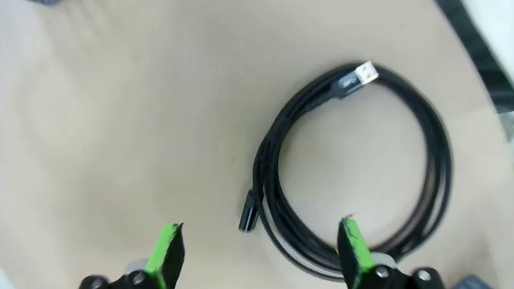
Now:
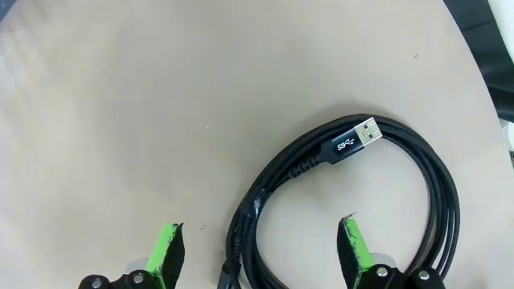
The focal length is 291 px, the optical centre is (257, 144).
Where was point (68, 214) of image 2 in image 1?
[113, 152]
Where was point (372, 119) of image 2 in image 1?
[369, 62]
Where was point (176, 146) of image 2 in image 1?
[217, 89]
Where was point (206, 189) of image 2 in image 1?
[239, 124]
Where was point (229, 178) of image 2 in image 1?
[258, 115]
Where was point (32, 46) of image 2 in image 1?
[99, 12]
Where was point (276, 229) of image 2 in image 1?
[295, 161]
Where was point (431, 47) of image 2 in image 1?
[415, 21]
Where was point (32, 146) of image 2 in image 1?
[88, 92]
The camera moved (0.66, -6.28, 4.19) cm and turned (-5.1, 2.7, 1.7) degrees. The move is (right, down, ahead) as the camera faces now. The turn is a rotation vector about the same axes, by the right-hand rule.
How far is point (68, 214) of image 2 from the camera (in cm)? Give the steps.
In image 1: (113, 152)
Lens distortion: too large to triangulate
Depth by eye ≈ 18.3 cm
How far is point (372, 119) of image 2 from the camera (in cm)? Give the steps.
In image 1: (369, 62)
Lens distortion: too large to triangulate
Depth by eye ≈ 15.0 cm
